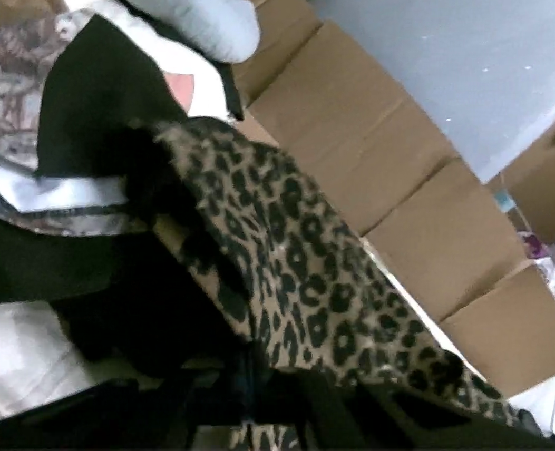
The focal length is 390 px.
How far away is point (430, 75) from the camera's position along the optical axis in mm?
534

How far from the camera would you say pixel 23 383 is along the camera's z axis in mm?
162

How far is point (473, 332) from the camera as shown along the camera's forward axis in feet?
1.89

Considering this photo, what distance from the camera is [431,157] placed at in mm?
541

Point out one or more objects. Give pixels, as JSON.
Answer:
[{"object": "leopard-print garment", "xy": [298, 257]}]

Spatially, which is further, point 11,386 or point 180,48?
point 180,48

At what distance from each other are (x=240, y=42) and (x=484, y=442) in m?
0.44

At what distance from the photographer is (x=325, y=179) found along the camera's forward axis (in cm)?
62.3

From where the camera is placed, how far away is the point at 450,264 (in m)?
0.57

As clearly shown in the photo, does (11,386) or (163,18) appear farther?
(163,18)

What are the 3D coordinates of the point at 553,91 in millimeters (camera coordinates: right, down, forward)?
(424, -212, 465)

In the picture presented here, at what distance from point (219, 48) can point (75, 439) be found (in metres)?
0.42

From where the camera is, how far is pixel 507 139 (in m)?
0.52

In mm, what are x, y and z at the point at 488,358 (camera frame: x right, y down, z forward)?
(366, 217, 573)

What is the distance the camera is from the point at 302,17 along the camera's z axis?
529 mm

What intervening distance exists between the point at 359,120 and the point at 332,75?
7.9cm

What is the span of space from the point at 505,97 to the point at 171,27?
0.47 m
